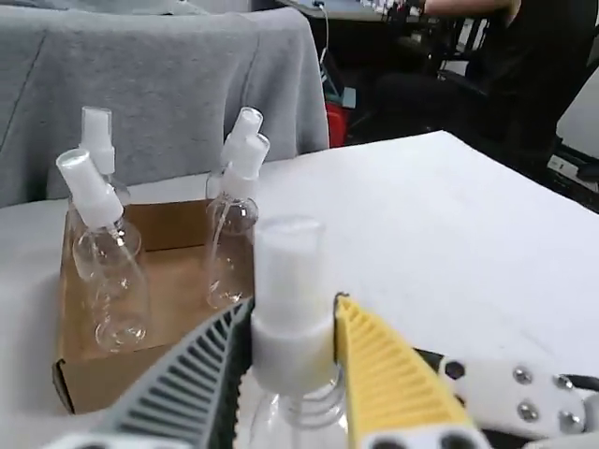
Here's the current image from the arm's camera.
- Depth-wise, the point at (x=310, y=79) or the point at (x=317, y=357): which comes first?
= point at (x=317, y=357)
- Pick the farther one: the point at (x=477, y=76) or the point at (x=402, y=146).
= point at (x=477, y=76)
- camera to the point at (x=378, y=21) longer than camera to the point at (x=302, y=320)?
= Yes.
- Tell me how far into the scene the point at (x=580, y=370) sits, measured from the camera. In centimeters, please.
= 34.2
